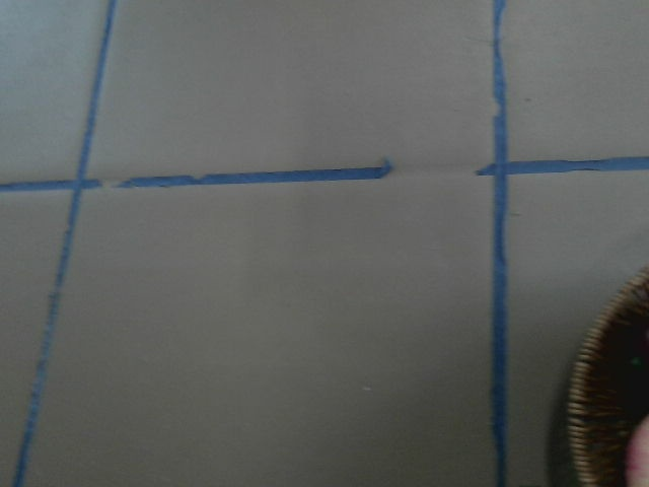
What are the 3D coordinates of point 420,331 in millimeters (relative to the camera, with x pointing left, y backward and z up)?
(-72, -356, -68)

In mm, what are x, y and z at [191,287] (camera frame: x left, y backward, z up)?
(118, -412, -40)

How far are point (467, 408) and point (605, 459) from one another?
0.09 metres

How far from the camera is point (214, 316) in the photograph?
0.40 m

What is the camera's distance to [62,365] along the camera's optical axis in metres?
0.43

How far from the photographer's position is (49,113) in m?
0.50

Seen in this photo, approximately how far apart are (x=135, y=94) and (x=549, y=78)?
38.6 cm

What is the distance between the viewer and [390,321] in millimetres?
364

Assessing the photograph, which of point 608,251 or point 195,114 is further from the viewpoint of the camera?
point 195,114

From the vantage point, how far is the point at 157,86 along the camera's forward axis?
1.547 feet

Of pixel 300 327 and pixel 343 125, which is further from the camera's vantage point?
pixel 343 125

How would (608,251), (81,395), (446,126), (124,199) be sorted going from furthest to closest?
(124,199)
(81,395)
(446,126)
(608,251)

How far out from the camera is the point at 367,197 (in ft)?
1.28

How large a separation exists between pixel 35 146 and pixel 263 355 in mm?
339

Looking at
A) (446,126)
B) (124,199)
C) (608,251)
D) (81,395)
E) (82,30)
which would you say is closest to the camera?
(608,251)

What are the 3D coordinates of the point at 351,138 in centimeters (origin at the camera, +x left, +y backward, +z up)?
(-2.2, -40.6, 9.0)

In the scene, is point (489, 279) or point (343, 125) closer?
point (489, 279)

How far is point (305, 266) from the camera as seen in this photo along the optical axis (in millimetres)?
391

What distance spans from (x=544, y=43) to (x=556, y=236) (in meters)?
0.16

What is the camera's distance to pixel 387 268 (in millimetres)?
373

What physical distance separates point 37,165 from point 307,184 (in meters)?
0.30

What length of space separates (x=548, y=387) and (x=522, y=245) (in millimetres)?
102

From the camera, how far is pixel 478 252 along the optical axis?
358 mm
